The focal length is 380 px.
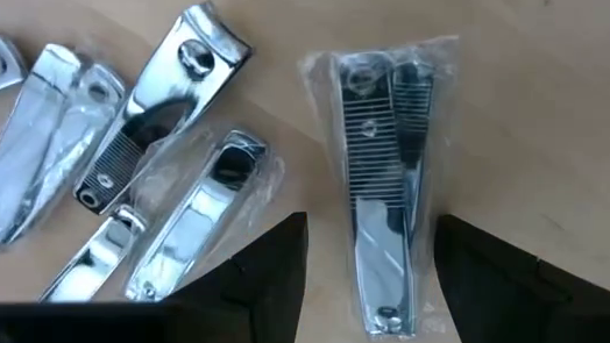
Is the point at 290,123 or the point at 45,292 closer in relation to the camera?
the point at 290,123

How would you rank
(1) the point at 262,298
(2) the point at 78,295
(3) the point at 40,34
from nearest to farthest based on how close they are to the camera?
(1) the point at 262,298 → (3) the point at 40,34 → (2) the point at 78,295

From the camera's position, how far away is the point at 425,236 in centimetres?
9.5

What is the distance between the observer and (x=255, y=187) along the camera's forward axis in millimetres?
97

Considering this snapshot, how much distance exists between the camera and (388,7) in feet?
0.222

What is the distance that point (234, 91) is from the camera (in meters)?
0.085

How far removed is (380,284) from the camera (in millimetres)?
98

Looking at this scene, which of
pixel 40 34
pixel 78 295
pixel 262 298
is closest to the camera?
pixel 262 298

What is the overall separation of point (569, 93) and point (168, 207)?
3.79 inches

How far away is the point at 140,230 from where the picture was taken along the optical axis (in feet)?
0.340

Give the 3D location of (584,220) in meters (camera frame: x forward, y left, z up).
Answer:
(0.082, -0.065, -0.011)

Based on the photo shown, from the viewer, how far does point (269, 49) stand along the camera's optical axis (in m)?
0.078

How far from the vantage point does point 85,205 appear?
100 mm

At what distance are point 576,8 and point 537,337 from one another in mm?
57

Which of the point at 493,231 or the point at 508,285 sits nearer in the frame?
the point at 508,285

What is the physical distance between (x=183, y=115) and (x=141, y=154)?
1.6cm

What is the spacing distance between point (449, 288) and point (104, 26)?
0.325 ft

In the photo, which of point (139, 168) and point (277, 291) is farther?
point (139, 168)

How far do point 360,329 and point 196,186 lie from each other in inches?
2.62

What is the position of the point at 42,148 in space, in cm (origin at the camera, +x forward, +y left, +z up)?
(9.5, 6.3, 0.6)

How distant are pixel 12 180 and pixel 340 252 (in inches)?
3.37

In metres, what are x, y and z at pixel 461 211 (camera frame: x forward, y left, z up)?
(0.089, -0.038, -0.010)

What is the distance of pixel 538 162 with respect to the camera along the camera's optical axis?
3.03 inches
